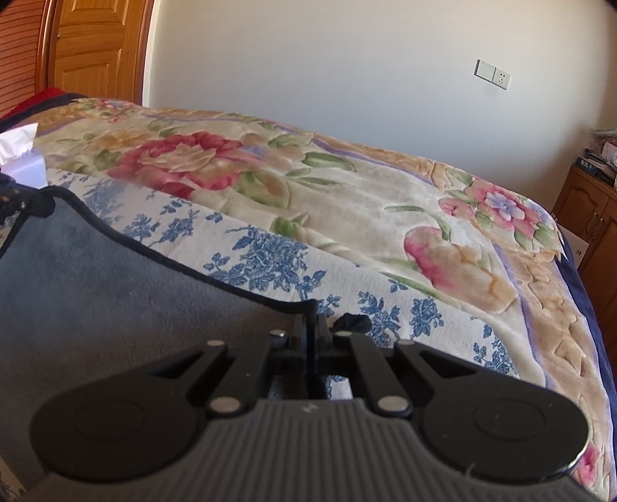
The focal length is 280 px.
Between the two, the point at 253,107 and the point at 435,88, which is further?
the point at 253,107

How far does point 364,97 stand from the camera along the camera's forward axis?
109.8 cm

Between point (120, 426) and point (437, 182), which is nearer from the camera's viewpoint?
point (120, 426)

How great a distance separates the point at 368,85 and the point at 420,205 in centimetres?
92.8

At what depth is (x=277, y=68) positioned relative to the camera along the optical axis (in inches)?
44.23

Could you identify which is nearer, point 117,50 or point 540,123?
point 540,123

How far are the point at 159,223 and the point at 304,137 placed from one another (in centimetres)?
39.5

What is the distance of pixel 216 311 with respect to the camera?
160 mm

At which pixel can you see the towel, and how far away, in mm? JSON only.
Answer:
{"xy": [96, 290], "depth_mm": 146}

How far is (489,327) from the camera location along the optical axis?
19.8cm

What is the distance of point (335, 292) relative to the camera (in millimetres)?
204

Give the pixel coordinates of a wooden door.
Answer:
(93, 46)

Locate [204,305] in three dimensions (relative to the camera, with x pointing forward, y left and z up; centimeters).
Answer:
(16.2, 6.4, -3.1)

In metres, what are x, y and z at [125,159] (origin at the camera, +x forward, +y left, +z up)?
(0.382, 0.307, 0.155)

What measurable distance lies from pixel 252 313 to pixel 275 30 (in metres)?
1.370

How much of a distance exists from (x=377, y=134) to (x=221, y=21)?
3.248 ft

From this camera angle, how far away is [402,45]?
92.2 cm

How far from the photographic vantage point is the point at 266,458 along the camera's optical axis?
0.040m

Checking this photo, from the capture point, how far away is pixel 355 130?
3.905 feet
